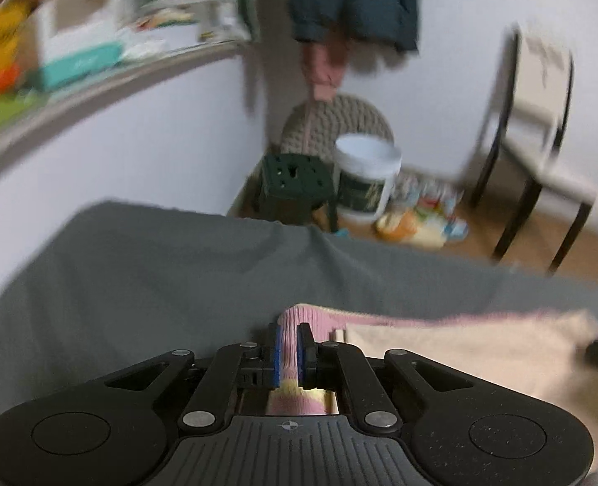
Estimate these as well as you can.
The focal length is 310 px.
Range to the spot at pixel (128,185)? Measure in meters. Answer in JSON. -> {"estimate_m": 0.452}
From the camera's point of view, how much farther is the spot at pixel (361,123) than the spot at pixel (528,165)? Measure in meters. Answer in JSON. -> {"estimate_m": 0.401}
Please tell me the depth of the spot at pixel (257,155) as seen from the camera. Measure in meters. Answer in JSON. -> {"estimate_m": 1.206}
